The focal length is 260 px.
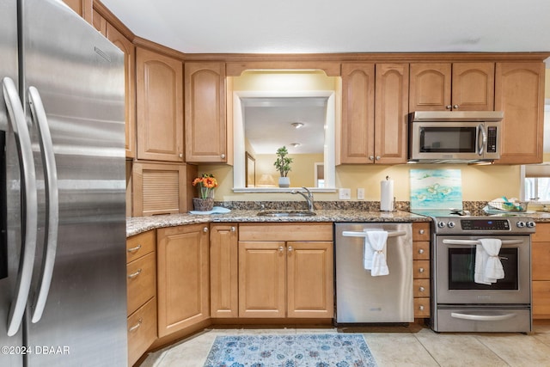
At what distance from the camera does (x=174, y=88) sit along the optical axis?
2.25 metres

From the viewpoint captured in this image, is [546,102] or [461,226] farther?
[546,102]

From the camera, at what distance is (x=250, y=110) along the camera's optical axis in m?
2.79

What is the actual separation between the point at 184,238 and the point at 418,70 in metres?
2.43

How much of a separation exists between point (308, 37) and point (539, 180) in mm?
2754

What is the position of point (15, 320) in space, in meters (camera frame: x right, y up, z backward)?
(-0.63, -0.33, -0.63)

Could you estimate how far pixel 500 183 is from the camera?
263cm

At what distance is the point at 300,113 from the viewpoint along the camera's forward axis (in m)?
2.79

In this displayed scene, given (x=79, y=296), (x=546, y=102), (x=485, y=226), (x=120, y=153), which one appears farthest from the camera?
(x=546, y=102)

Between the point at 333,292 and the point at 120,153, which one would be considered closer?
the point at 120,153

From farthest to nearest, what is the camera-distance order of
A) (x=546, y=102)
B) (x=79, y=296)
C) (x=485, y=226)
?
(x=546, y=102) → (x=485, y=226) → (x=79, y=296)

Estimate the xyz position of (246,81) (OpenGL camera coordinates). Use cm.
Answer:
(-30, 105, -267)

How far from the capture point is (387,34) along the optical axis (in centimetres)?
204

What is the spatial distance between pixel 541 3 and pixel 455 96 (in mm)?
751

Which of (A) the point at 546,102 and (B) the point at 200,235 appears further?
(A) the point at 546,102

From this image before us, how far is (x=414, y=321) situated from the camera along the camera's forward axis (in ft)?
6.91

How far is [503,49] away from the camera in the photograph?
7.36ft

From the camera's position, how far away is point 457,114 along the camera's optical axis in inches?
88.0

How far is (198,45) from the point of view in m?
2.18

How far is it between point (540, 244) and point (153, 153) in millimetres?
3199

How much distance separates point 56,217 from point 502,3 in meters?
2.62

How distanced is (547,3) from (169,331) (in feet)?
11.0

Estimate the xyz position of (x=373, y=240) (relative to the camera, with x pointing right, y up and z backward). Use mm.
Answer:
(737, -425, -1950)
